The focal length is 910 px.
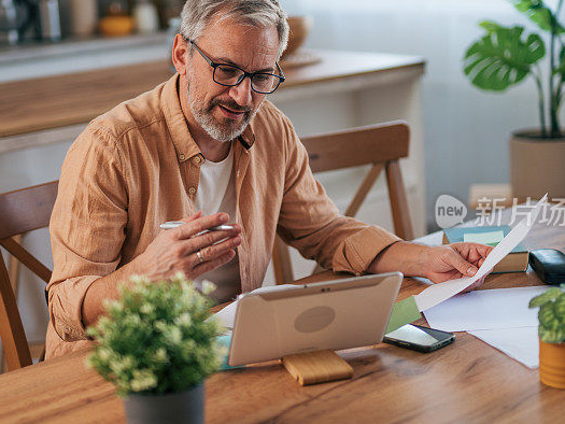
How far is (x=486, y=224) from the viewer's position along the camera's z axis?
6.35ft

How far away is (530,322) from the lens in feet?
4.71

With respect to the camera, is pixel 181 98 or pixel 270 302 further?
pixel 181 98

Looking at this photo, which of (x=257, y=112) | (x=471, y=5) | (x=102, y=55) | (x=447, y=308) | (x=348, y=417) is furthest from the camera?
(x=102, y=55)

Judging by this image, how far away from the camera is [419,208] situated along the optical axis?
338 cm

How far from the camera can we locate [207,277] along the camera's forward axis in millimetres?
1820

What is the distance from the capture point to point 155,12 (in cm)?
516

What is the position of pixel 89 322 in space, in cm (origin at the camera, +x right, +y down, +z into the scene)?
(-32, 18, 149)

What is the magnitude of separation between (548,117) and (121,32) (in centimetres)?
238

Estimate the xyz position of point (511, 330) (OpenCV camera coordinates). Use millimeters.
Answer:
(348, 181, 1406)

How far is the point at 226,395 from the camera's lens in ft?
3.97

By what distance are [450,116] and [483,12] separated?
0.48 meters

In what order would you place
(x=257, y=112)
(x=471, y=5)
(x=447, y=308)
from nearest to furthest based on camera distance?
(x=447, y=308) < (x=257, y=112) < (x=471, y=5)

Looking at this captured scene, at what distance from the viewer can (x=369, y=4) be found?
4.33 m

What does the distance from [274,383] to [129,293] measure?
1.04 feet

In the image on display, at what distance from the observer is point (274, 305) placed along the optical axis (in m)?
1.21

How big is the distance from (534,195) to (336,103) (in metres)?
0.80

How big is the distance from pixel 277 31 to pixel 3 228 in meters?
0.61

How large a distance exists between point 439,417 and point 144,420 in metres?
0.37

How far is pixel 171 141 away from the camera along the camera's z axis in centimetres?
170

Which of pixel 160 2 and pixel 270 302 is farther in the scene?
pixel 160 2

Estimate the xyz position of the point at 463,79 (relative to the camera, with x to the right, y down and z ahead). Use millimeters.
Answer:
(792, -583, 4049)

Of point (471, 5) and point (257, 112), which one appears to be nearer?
point (257, 112)
